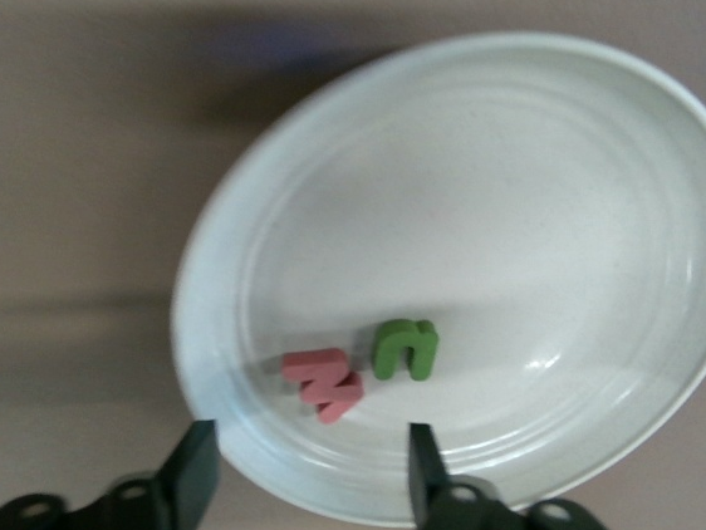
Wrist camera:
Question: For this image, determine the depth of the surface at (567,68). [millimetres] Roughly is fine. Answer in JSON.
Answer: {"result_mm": 138}

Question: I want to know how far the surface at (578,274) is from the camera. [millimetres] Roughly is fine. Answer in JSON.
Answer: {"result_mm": 186}

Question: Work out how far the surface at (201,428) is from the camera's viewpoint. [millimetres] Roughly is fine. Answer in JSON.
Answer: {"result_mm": 146}

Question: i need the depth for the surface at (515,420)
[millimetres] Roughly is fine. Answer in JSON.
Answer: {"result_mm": 214}

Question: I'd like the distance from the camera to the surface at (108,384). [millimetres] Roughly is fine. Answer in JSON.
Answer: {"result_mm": 195}

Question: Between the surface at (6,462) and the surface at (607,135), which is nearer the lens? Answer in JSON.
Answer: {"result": "surface at (607,135)"}

